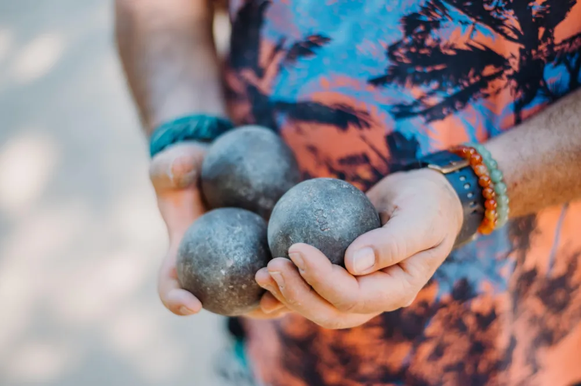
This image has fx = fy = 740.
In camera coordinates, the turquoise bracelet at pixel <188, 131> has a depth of 0.617 metres.
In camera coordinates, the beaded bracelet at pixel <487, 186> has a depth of 0.506 metres.
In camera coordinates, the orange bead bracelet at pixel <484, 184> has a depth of 0.506 metres.
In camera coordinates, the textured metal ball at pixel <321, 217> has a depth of 0.484 metres.
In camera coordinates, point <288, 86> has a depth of 0.569 metres.
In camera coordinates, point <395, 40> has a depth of 0.517 metres.
